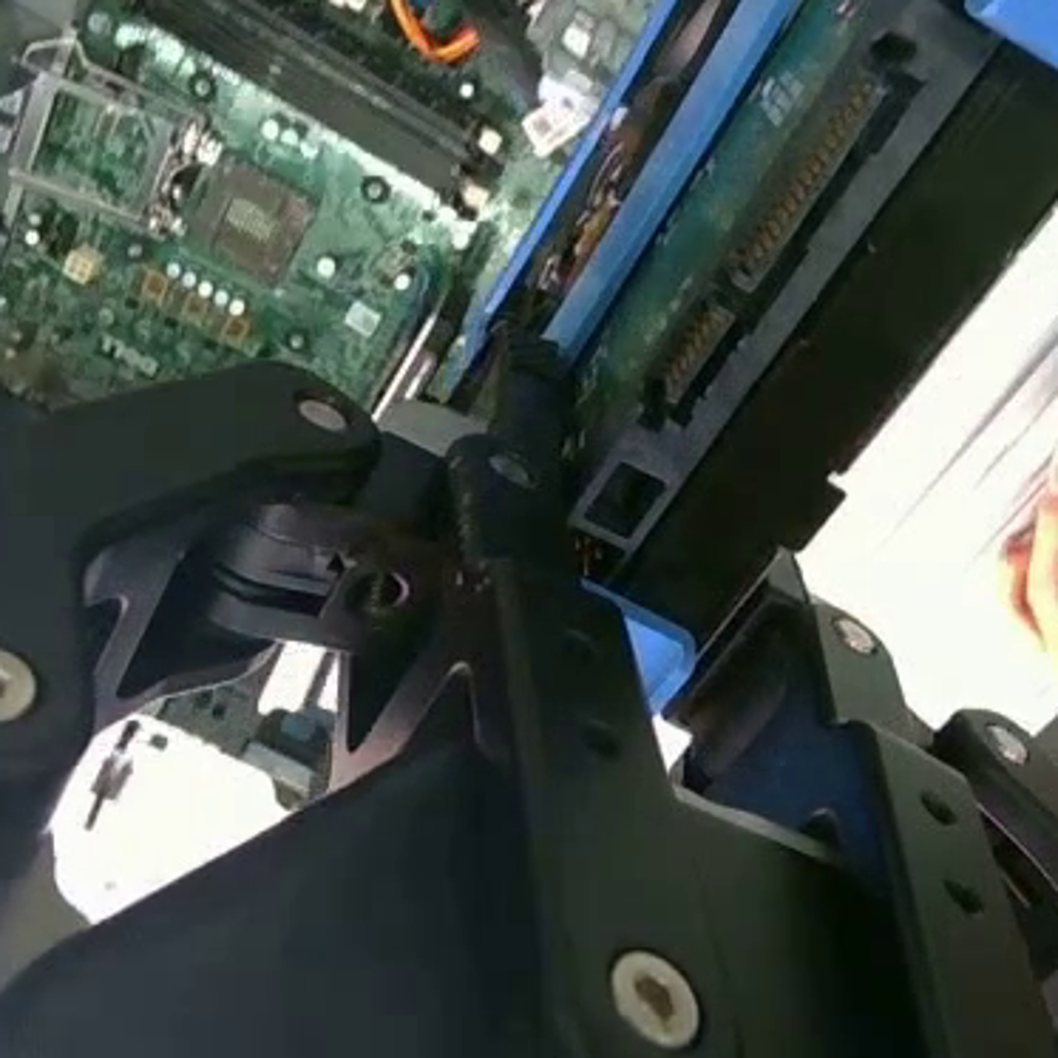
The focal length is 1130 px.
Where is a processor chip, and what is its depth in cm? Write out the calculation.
Location: (253, 219)
Opposite edges: (206, 195), (298, 246)
Span in pixels = √((298 - 206)² + (246 - 195)²) = 105 px
Physical span ≈ 4.1 cm
Distance from the camera = focal length × physical span / span in pixels = 1130 × 4.1 / 105 = 44.1 cm
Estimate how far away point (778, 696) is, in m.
0.120
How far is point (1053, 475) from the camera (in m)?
0.477
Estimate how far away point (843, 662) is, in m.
0.117
